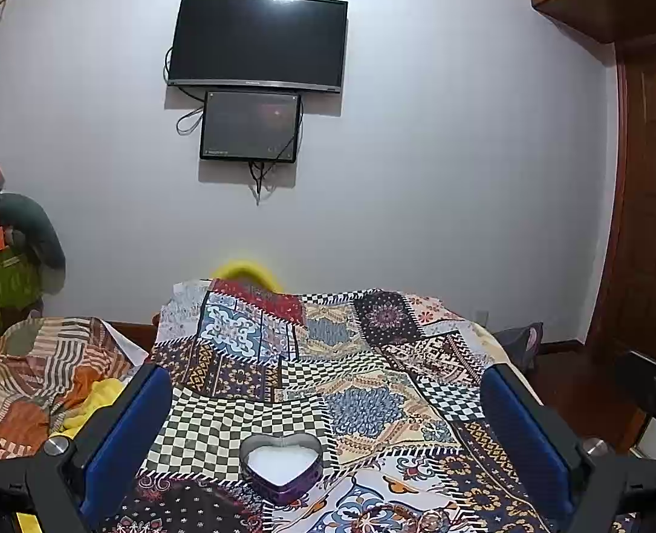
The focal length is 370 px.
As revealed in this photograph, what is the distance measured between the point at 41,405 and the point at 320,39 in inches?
63.08

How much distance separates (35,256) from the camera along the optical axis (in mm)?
1326

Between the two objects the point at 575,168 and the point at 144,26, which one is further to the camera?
the point at 575,168

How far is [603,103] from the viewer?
167.0 centimetres

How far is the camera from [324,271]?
1.674 metres

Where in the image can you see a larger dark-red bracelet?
[386, 529]

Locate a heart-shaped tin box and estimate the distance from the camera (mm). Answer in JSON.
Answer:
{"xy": [282, 468], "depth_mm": 389}

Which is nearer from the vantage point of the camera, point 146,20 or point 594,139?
point 146,20

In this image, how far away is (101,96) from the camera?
4.310 feet

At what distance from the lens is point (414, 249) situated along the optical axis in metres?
1.711

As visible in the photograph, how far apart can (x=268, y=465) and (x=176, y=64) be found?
1.502 meters

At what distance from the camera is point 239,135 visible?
1.404m

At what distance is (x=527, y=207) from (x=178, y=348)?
1785 millimetres

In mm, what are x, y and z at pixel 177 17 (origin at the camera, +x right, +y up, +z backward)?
(-642, 1061, -1229)

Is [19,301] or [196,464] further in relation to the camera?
[19,301]

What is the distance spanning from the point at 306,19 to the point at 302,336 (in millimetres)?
1294

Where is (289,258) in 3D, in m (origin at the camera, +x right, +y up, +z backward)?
(-0.168, 0.035, -1.636)

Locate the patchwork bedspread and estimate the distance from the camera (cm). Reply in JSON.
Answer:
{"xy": [374, 356], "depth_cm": 73.2}

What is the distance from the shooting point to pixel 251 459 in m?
0.405

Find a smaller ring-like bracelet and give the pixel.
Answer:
(433, 523)

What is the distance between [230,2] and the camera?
1.248m
